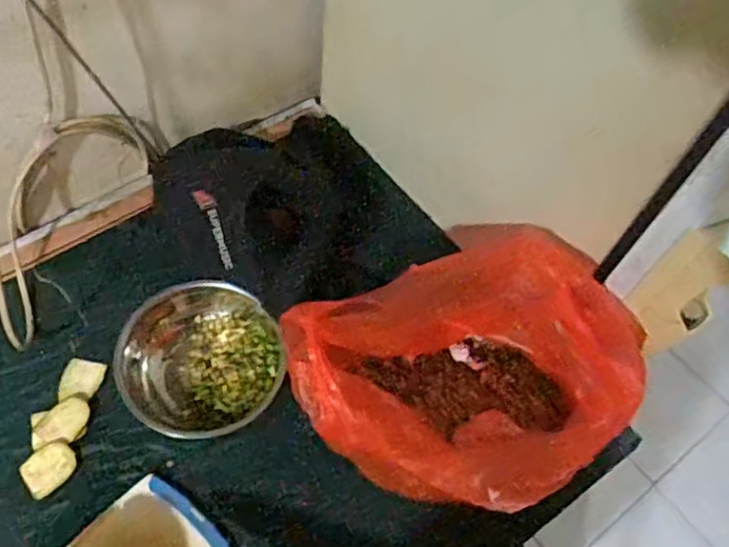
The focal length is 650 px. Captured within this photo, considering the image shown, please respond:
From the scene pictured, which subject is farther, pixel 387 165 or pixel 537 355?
pixel 387 165

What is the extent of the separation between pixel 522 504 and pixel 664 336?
0.242 m

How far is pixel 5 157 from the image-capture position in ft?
2.343

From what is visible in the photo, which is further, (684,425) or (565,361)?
(684,425)

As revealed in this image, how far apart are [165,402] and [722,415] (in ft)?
4.673

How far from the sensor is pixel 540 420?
680mm

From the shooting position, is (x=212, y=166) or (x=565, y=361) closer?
(x=565, y=361)

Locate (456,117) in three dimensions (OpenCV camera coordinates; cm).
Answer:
(11.1, -18.8, 79.4)

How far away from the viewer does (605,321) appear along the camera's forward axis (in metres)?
0.620

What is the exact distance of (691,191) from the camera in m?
0.561

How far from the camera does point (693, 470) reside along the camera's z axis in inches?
67.37

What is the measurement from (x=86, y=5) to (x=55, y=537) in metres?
0.550

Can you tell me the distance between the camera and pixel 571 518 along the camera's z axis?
4.681 feet

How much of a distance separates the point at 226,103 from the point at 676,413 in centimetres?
138.6

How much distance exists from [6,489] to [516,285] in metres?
0.584

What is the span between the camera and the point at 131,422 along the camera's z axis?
69.5 centimetres

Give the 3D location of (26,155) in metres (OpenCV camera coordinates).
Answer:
(-0.390, -0.136, 0.728)

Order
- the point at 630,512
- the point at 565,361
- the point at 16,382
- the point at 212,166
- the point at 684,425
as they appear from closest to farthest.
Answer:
the point at 565,361, the point at 16,382, the point at 212,166, the point at 630,512, the point at 684,425

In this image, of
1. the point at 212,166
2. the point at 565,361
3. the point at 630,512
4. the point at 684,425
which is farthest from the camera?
the point at 684,425

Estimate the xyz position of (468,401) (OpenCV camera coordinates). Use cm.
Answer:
(11.2, 14.0, 71.8)

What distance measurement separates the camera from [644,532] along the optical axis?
143.5cm

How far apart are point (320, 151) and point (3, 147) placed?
410mm

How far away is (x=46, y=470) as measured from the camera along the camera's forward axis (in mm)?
664
